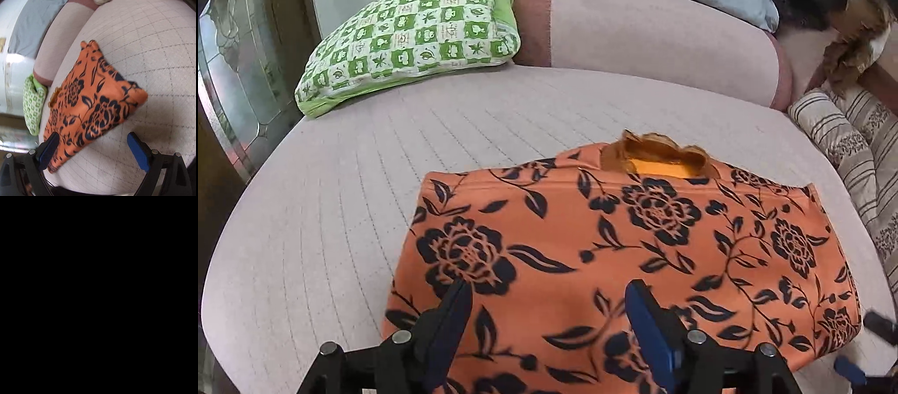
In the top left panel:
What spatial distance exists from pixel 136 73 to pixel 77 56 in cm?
30.6

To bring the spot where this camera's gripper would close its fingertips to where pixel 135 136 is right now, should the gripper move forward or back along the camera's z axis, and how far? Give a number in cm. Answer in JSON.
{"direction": "back", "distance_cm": 3.5}

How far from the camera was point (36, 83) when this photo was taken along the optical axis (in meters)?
0.693

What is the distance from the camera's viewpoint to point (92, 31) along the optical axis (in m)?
0.317

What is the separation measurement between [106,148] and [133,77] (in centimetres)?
12.2

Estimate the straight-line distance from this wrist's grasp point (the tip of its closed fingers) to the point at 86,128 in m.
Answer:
0.023

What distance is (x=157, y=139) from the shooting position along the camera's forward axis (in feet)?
0.279

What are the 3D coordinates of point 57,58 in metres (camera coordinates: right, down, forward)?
(-0.290, -0.293, 0.588)

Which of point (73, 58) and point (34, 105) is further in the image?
point (34, 105)

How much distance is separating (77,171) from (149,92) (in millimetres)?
233

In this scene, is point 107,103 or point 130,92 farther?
point 107,103

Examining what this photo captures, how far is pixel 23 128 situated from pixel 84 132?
151.8cm

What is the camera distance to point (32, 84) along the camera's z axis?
2.220ft

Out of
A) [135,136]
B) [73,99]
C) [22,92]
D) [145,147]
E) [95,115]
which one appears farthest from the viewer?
[22,92]

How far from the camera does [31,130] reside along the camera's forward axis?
0.689 m

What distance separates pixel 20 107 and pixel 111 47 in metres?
1.596

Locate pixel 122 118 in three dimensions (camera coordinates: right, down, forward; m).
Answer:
(0.032, 0.027, 0.116)

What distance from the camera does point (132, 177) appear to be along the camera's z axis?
0.085 m

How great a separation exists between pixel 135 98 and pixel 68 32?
2.077 feet

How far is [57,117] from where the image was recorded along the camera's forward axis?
0.964ft

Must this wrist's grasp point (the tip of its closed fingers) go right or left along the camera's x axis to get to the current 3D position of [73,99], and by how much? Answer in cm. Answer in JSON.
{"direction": "left", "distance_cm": 4.9}

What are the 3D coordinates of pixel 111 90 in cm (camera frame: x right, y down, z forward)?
(1.9, -1.0, 12.9)

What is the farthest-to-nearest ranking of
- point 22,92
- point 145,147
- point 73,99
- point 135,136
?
point 22,92 > point 73,99 > point 135,136 > point 145,147

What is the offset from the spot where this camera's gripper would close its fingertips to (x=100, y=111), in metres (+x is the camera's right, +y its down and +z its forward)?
(0.010, -0.026, 0.011)

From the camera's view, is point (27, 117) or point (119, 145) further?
point (27, 117)

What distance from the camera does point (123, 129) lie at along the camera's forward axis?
0.412 feet

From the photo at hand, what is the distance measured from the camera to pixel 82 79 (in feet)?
0.651
